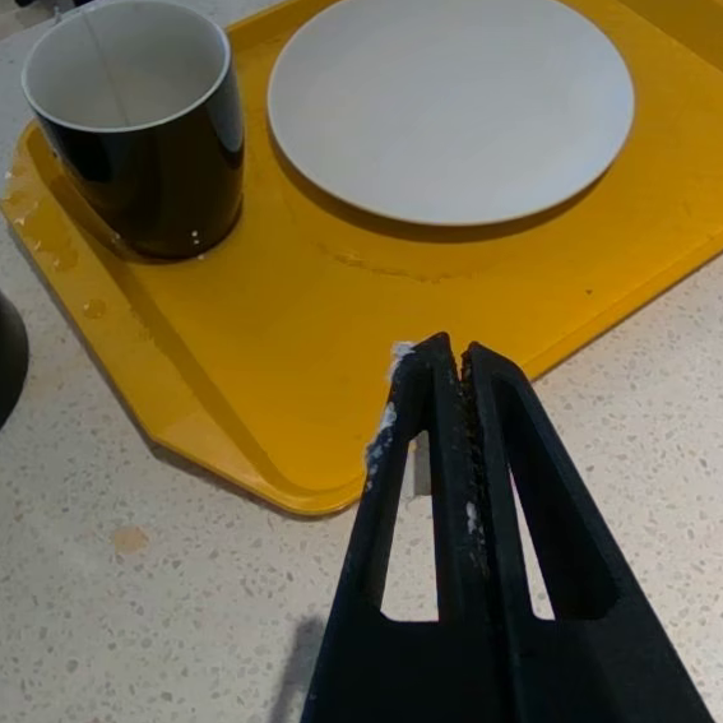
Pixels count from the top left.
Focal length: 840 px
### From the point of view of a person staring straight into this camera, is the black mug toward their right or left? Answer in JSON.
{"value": "right"}

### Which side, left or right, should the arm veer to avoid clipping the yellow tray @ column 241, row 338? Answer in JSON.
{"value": "right"}

